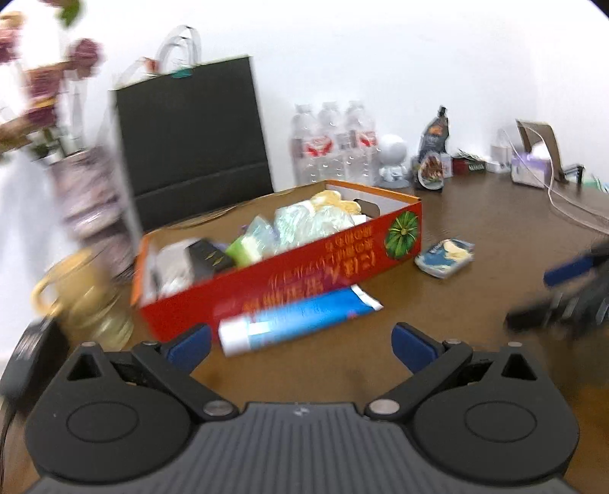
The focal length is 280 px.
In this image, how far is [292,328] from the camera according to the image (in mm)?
222

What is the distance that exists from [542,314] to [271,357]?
206 mm

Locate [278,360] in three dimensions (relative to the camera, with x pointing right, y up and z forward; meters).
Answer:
(-0.019, -0.079, 0.205)

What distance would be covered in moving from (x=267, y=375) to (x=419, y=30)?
2.753ft

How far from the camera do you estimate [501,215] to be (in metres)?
0.350

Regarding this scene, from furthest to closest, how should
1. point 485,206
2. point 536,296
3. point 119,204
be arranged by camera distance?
1. point 119,204
2. point 485,206
3. point 536,296

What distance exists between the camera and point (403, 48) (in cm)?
55.0

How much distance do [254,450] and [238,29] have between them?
63.7cm

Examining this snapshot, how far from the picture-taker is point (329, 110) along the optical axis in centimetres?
54.2

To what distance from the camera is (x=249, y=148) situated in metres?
0.450

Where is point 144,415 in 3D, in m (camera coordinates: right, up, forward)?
(-0.036, -0.037, 0.050)

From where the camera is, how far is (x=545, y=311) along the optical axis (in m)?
0.142

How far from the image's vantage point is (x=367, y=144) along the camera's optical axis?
613mm

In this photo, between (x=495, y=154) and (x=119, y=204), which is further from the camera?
(x=495, y=154)

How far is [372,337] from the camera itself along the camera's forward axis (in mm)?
210

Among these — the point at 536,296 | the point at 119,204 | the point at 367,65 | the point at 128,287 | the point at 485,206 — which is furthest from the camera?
the point at 367,65

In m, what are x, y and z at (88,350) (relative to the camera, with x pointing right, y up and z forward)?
(-0.072, -0.032, 0.072)

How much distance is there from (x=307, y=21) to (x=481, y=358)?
664 millimetres

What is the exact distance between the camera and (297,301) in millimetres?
251

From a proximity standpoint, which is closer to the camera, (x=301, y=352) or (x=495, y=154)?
(x=301, y=352)

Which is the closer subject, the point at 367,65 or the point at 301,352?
the point at 301,352

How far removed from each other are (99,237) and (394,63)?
75.3 cm

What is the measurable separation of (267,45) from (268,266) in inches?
19.78
